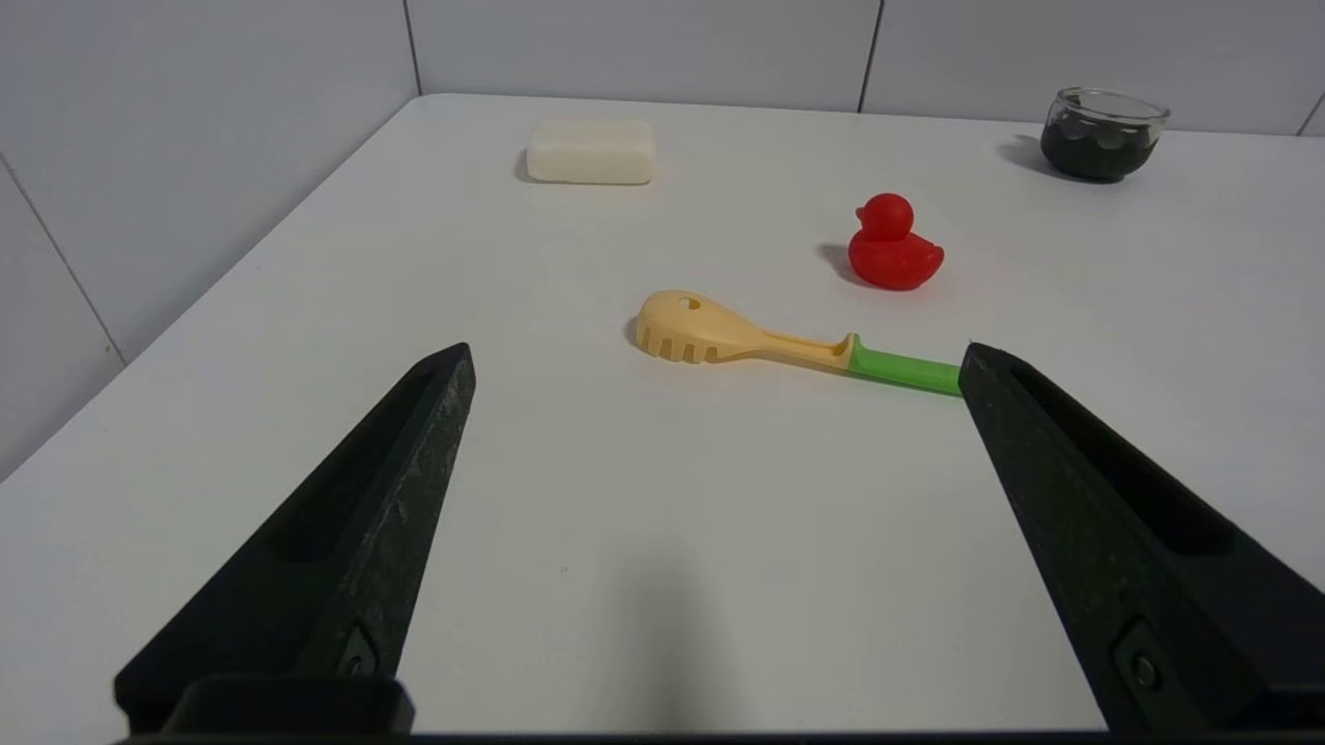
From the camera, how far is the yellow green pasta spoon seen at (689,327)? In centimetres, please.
Around 30.9 centimetres.

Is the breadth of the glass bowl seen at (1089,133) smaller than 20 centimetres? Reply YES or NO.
YES

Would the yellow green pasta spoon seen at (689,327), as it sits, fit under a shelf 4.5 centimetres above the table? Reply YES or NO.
YES

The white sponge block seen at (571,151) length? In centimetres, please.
It's 8.8 centimetres long.

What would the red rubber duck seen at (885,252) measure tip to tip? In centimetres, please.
around 5.3 centimetres

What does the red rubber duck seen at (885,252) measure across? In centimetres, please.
Maybe 3.6 centimetres.

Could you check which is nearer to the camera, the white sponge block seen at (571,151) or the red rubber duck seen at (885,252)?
the red rubber duck

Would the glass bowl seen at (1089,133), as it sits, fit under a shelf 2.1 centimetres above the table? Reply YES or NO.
NO

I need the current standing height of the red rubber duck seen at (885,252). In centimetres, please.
Its top is 4.1 centimetres up.

